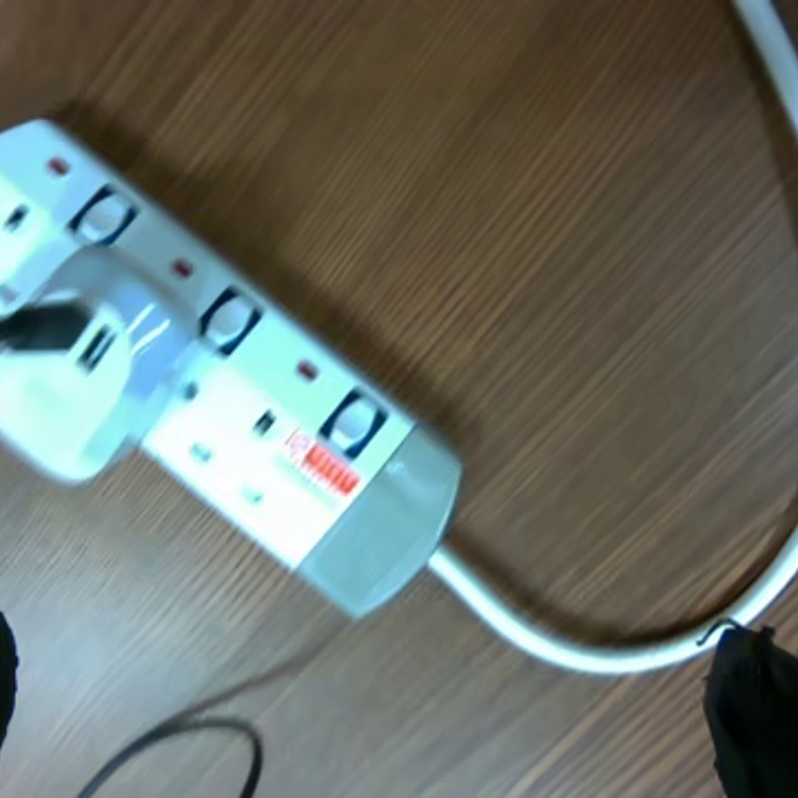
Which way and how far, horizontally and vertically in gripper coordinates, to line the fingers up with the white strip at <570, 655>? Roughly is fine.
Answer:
7 centimetres right, 12 centimetres down
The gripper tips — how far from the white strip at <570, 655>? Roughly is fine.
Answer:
approximately 19 centimetres
